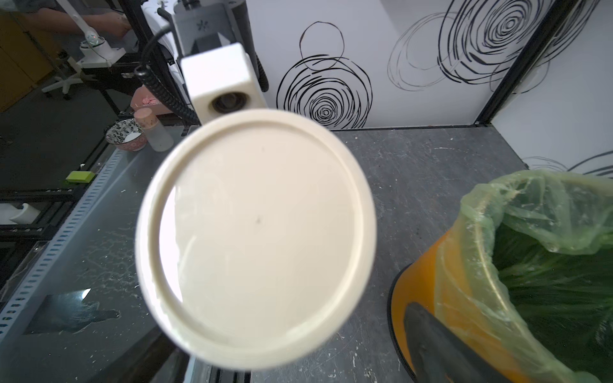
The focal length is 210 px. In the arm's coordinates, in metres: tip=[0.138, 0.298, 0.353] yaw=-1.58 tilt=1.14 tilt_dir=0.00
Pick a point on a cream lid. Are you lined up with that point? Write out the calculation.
Cream lid: at (256, 228)
Where the gripper would land if lowered straight down: (301, 312)
Offset right in the picture ≈ -0.014 m
Offset up in the picture ≈ 0.015 m
Picture right, in the arm's axes = (cos(yaw), sin(yaw)) = (cos(-1.58), sin(-1.58)) = (-0.009, -1.000)
Picture up, in the arm's axes = (-sin(yaw), cos(yaw)) = (1.000, -0.009)
Move = offset right × picture right + offset up × picture up = -0.014 × (-0.009, -1.000) + 0.015 × (1.000, -0.009) = (0.015, 0.014) m
New position = tip + move = (0.138, 0.298) + (0.015, 0.014) = (0.153, 0.312) m
Length of the move = √(0.015² + 0.014²) = 0.021 m
Lined up (within 0.02 m)? 0.021 ≥ 0.02, so no
